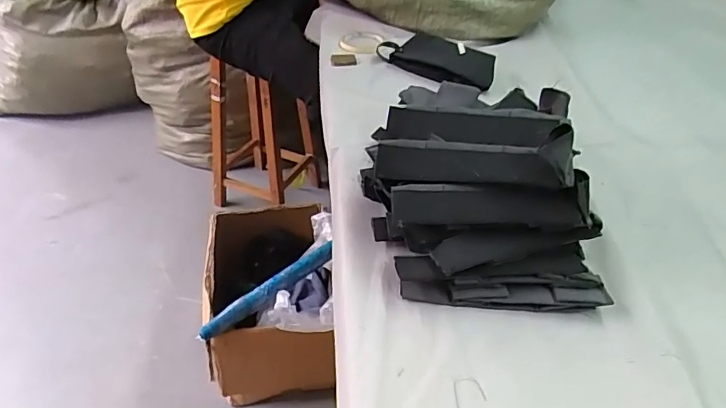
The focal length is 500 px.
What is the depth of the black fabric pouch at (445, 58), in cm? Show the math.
Edge pixels: (381, 44), (492, 80)
Physical span ≈ 21.5 cm
Apparent span = √((492 − 381)² + (80 − 44)²) = 117 px
Distance from the camera = focal length × physical span / apparent span = 500 × 21.5 / 117 = 91.9 cm
